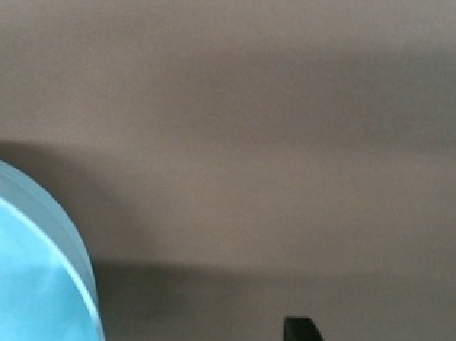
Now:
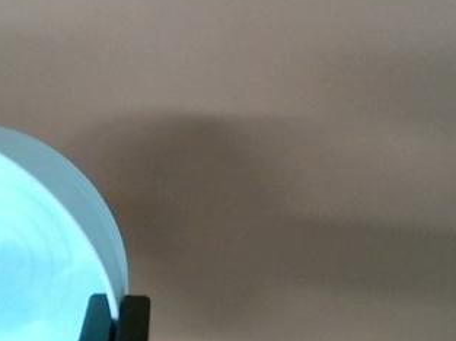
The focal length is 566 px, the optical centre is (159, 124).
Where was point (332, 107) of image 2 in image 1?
[25, 24]
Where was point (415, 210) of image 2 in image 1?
[157, 174]
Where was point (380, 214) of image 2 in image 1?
[110, 184]
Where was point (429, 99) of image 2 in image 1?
[158, 7]
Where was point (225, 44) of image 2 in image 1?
out of view
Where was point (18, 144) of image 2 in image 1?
moved
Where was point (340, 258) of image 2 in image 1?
hidden
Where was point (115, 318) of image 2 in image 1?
on the gripper
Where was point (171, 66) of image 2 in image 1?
out of view
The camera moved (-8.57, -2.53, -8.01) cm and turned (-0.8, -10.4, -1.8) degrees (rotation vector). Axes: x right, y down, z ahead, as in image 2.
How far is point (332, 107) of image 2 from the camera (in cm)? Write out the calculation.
In image 1: (25, 24)
Lens distortion: small
Corrected for the turn = (25, 24) rotated by (0.8, 10.4, 1.8) degrees = (133, 16)
Disparity in x = 133 - 332 = -199 px
Pixels from centre = 133 - 159 = -26 px
Depth = (focal length * move right - pixels from centre * move ahead) / disparity = (566 * (-8.57) - (-26) * (-8.01)) / (-199) = (-4850.62 - 208.26) / (-199) = -5058.88 / (-199) = 25.4 cm
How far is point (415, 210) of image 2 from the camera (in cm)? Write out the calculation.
In image 1: (157, 174)
Lens distortion: small
Corrected for the turn = (157, 174) rotated by (0.8, 10.4, 1.8) degrees = (259, 168)
Disparity in x = 259 - 415 = -156 px
Pixels from centre = 259 - 159 = 100 px
Depth = (focal length * move right - pixels from centre * move ahead) / disparity = (566 * (-8.57) - 100 * (-8.01)) / (-156) = (-4850.62 - (-801)) / (-156) = -4049.62 / (-156) = 26.0 cm
